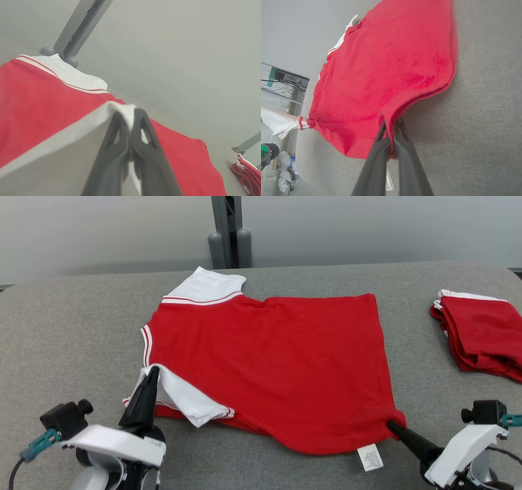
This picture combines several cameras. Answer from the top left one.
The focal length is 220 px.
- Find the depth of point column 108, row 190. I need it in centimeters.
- 6.6 cm.
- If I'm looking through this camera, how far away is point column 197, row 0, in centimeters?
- 63.5 cm.
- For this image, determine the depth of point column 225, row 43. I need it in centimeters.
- 75.0 cm.
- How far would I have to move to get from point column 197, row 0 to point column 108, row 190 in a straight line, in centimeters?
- 67.9 cm.
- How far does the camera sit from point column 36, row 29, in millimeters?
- 608 mm.
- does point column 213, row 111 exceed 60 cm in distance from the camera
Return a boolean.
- True
